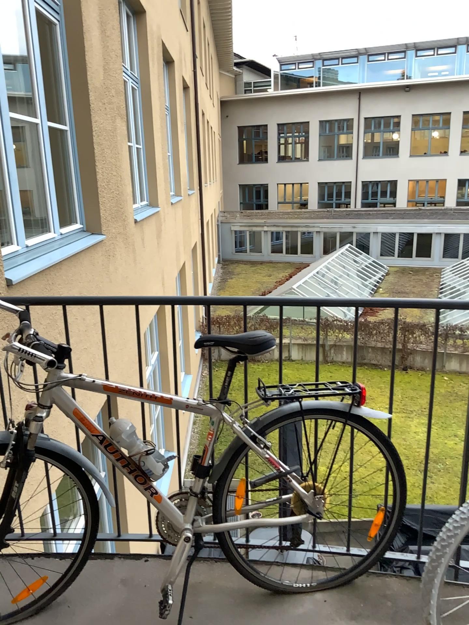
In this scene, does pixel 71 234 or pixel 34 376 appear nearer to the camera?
pixel 34 376

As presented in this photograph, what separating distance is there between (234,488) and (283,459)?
0.67 ft

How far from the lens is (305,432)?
1860mm

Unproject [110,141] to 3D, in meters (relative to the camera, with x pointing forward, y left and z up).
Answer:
(4.29, 1.02, 1.36)

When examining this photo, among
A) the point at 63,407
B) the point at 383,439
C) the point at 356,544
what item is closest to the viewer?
the point at 63,407

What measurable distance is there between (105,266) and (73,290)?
2.09 feet

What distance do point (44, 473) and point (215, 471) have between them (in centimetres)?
146

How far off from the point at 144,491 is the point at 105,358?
2046 millimetres

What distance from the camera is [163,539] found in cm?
183

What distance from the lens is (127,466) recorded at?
1.70 metres

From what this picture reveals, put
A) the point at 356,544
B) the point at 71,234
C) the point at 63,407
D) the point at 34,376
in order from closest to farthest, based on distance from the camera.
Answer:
the point at 63,407
the point at 356,544
the point at 34,376
the point at 71,234

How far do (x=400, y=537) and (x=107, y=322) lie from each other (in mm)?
2946

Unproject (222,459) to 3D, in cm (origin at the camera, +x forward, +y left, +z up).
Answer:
(173, 4, -51)

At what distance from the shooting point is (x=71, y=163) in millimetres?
3877

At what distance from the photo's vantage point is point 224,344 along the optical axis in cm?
168

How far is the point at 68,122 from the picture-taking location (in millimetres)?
3879

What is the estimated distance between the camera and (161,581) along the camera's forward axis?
186 cm

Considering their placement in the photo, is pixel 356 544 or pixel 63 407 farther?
pixel 356 544

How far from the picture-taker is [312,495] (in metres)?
1.76

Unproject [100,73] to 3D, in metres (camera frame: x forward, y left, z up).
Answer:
(4.03, 1.04, 1.81)

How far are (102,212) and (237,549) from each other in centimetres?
297

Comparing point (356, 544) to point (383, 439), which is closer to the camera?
point (383, 439)

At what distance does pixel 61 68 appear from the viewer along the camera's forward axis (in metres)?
3.74
